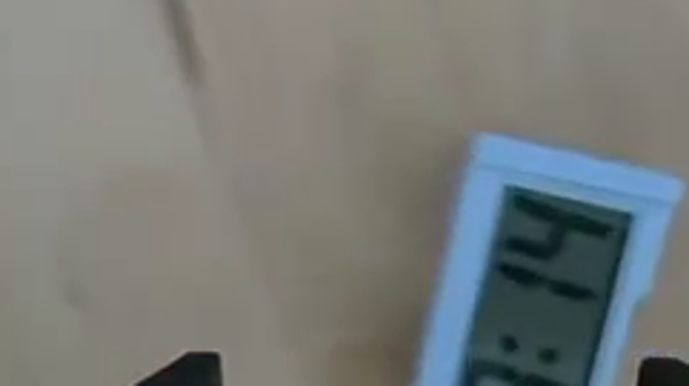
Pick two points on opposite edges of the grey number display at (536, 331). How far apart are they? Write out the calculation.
Actual size ~ 3.5 cm
Opposite edges: (429, 306), (624, 353)
Size in pixels = sqrt((624 - 429)**2 + (353 - 306)**2) = 201 px
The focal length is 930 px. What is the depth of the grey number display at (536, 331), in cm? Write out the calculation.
Distance from the camera = focal length * actual size / size in pixels = 930 * 3.5 / 201 = 16.2 cm
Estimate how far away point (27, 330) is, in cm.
18.2
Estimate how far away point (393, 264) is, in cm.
18.0
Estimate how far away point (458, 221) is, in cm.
16.3
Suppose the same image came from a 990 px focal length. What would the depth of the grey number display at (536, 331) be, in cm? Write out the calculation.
Distance from the camera = focal length * actual size / size in pixels = 990 * 3.5 / 201 = 17.2 cm
